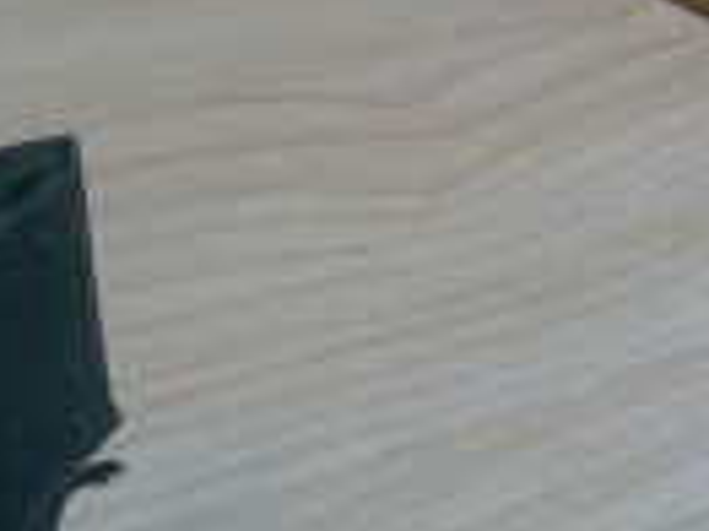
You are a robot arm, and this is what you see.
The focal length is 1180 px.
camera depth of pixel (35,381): 3.3 inches
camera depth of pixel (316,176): 8.3 inches
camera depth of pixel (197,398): 7.0 inches
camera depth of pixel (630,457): 6.6 inches
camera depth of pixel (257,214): 8.1 inches
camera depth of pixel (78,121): 8.8 inches
